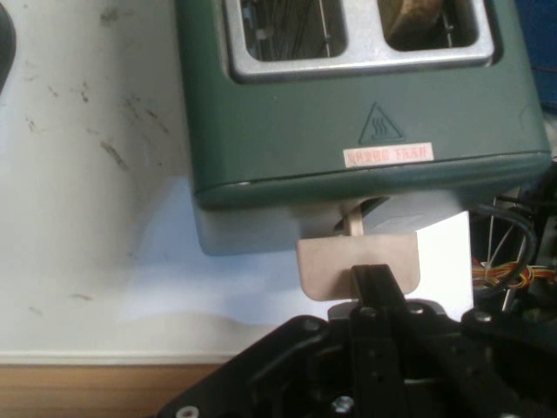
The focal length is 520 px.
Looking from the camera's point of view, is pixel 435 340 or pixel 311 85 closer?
pixel 435 340

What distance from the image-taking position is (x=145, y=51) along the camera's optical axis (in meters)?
0.344

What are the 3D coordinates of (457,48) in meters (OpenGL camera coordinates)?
(0.062, 0.056, -0.186)

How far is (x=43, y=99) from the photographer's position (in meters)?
0.329

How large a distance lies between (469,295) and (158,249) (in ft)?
0.639

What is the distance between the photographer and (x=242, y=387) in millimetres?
111

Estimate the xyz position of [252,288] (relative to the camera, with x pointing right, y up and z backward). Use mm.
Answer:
(-16, -49, -319)

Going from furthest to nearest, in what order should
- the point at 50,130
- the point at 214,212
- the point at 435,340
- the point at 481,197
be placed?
the point at 50,130
the point at 481,197
the point at 214,212
the point at 435,340

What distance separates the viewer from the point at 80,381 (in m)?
0.293

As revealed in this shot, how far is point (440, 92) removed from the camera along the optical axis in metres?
0.182

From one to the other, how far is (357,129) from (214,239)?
0.311 ft

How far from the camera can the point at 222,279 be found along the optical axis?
1.043ft

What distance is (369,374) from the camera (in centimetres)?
10.5

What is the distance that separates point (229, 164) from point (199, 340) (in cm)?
16.9

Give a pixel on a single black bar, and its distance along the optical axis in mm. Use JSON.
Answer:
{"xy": [376, 283], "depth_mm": 162}

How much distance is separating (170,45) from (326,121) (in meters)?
0.208

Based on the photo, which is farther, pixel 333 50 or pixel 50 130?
pixel 50 130

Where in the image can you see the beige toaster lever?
[356, 262]

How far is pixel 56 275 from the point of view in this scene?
30.7cm
